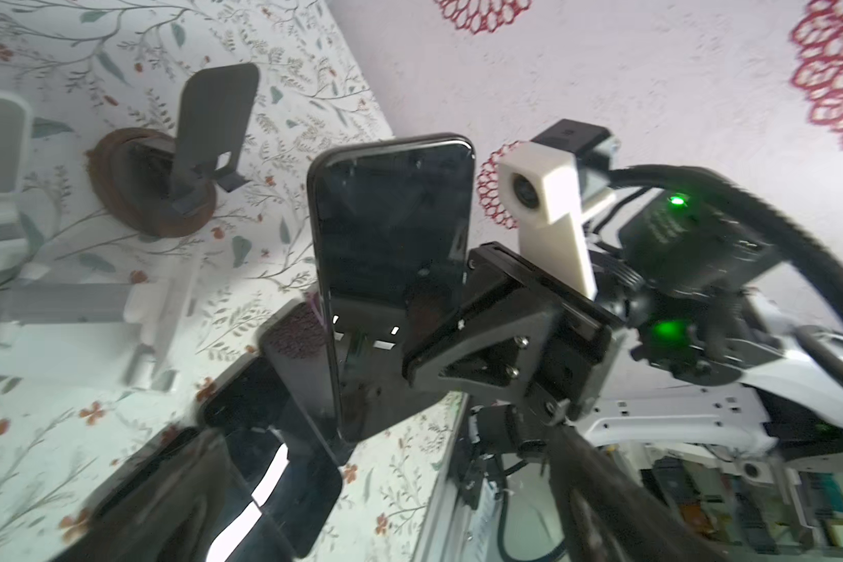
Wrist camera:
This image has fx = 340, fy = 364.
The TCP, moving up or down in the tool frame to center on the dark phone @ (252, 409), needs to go 14.9cm down.
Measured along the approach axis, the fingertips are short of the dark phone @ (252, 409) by 14.0cm.
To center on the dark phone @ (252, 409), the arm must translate left.
